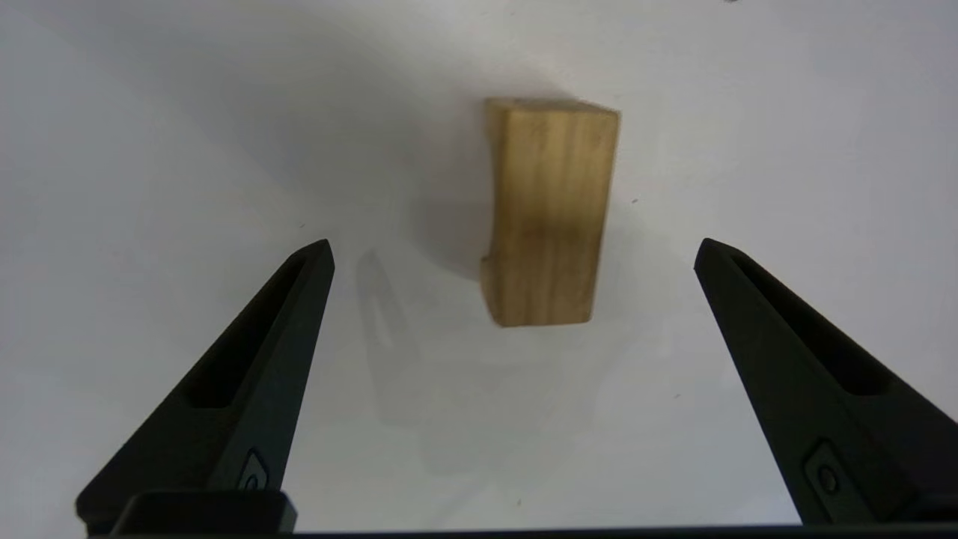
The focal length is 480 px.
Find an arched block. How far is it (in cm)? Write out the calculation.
Location: (551, 212)
Edges: (493, 212), (606, 215)
Span in the image = sqrt((606 - 493)^2 + (215 - 212)^2) = 113 px
Actual span ≈ 3.0 cm
Depth = focal length * actual span / span in the image = 480 * 3.0 / 113 = 12.7 cm
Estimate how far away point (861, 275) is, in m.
0.20
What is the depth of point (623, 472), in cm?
22.4
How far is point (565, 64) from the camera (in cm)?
14.1
